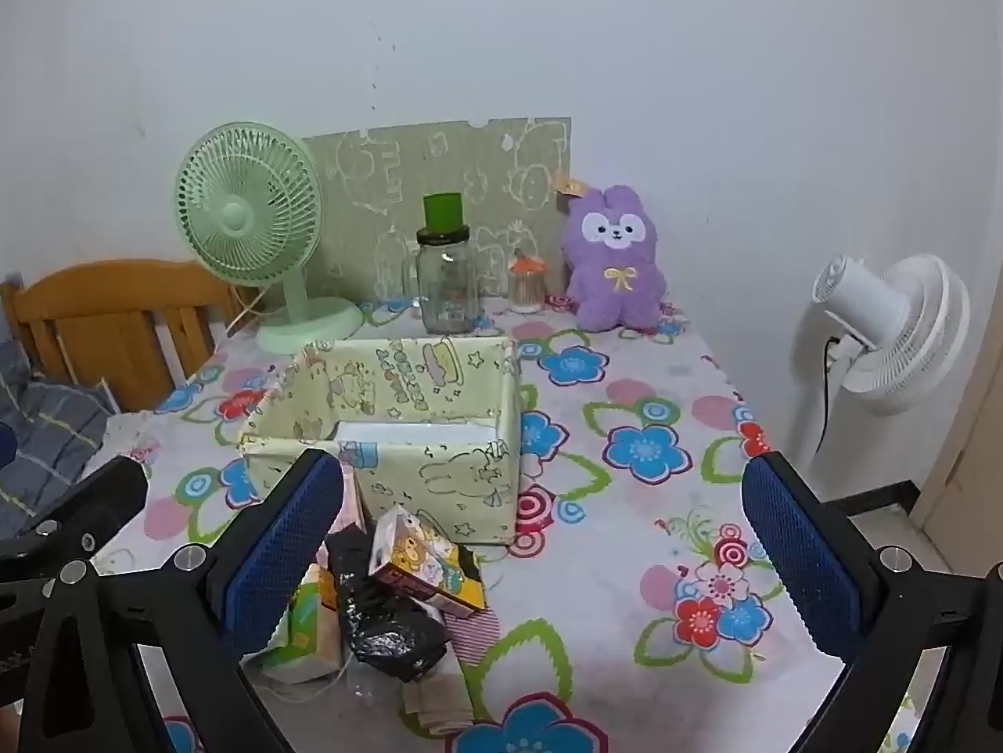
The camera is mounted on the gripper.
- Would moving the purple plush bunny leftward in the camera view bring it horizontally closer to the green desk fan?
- yes
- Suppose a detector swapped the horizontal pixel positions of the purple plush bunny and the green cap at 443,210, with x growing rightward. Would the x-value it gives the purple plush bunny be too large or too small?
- too small
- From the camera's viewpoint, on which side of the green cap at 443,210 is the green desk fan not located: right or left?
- right
